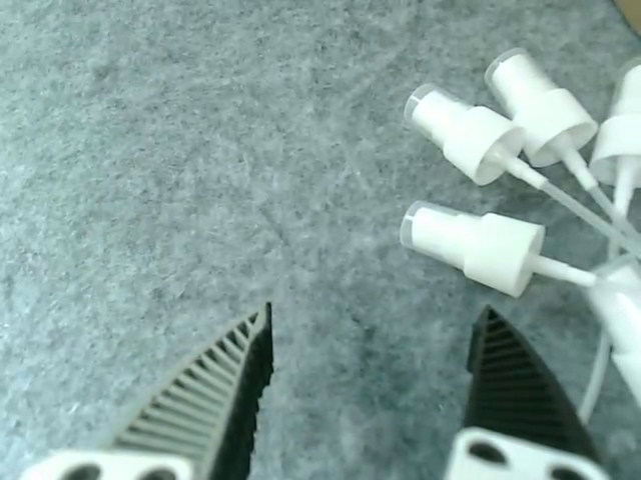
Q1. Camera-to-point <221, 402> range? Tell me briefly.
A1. Measured from the camera, point <221, 402> is 89mm away.

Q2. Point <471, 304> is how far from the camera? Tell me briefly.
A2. The distance from the camera to point <471, 304> is 168mm.

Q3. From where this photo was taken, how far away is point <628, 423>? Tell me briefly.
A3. The camera depth at point <628, 423> is 150mm.

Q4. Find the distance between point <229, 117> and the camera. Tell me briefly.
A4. From the viewpoint of this photo, point <229, 117> is 206mm away.

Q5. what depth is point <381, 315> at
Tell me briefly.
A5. Along the camera's viewing axis, point <381, 315> is 172mm out.

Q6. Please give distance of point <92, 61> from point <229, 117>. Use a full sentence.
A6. The actual distance between point <92, 61> and point <229, 117> is close to 82mm.

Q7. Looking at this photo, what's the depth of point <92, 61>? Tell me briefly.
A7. Point <92, 61> lies at roughly 226mm from the camera.

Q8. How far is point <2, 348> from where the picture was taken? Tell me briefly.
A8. In camera coordinates, point <2, 348> has a depth of 191mm.

